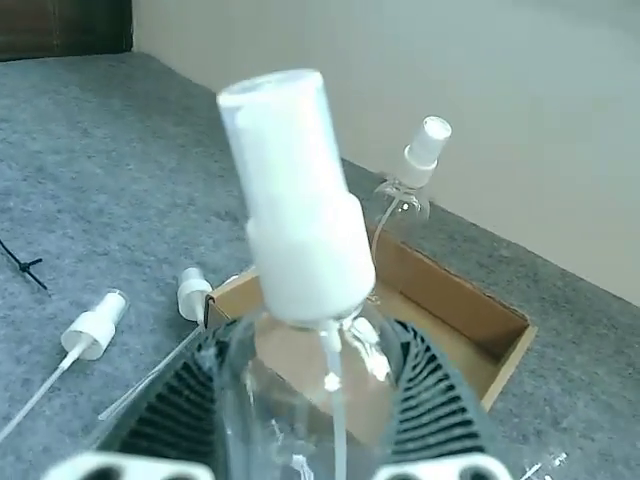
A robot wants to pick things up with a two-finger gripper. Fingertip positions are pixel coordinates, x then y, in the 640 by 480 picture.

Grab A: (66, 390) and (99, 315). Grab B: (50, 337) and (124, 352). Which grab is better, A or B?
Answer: B

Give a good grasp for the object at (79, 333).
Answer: [[50, 330], [133, 342]]

